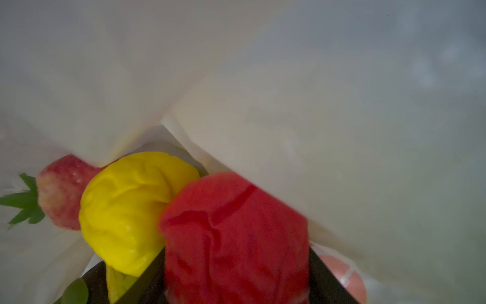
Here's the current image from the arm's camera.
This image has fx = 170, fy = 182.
How far off is the yellow fruit at (126, 210) from whoever took this picture? Measure in centimeters. Return JSON. Answer: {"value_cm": 8.5}
What's the planar correction from the current tool axis to the strawberry? Measure in centimeters. Return JSON. Positive means left and down. Answer: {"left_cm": 12.0, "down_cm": -0.9}
Give the along-axis distance from the fingertip plane to the strawberry. Measure in centimeters. Return JSON. Answer: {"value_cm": 3.1}
Relative to my fingertips, how far to the side is the yellow fruit at (126, 210)? Measure in centimeters. Return JSON. Use signs: + is left. Answer: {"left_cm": 5.5}
gripper-frame offset to the red fruit at (236, 218)? Measure in centimeters. Return JSON. Use signs: + is left and down and forward. Answer: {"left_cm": -0.1, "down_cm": -2.9, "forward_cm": -0.9}
